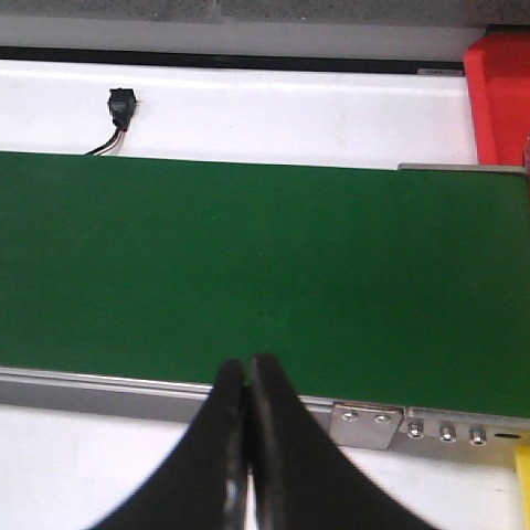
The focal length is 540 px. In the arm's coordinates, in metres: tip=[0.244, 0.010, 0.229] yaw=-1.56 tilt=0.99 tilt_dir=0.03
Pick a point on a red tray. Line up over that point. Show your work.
Red tray: pixel (513, 71)
Where the gripper would land: (270, 528)
Error right in the picture ≈ 0.216 m
Error up in the picture ≈ 0.348 m
Picture right, in the arm's axes = (cos(yaw), sin(yaw)) = (cos(-1.56), sin(-1.56)) = (0.011, -1.000)
Picture up, in the arm's axes = (-sin(yaw), cos(yaw)) = (1.000, 0.011)
Move = error right × picture right + error up × picture up = 0.216 × (0.011, -1.000) + 0.348 × (1.000, 0.011) = (0.350, -0.212) m
New position = tip + move = (0.244, 0.010) + (0.350, -0.212) = (0.594, -0.202) m
Length of the move = √(0.350² + (-0.212)²) = 0.409 m
Lined up before moving (within 0.02 m)? 0.409 ≥ 0.02, so no
